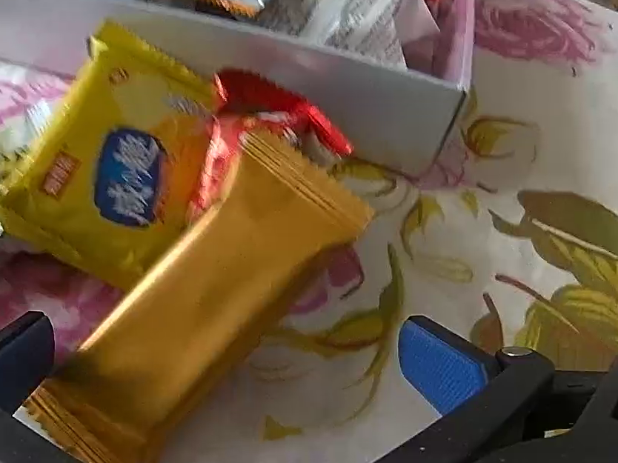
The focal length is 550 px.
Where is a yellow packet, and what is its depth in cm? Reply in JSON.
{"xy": [100, 194], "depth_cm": 15.6}
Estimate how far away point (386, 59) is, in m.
0.203
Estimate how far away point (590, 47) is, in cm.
28.5
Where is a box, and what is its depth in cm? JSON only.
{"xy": [396, 117], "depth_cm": 18.4}
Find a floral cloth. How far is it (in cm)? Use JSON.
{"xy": [590, 214], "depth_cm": 20.2}
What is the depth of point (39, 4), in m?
0.201
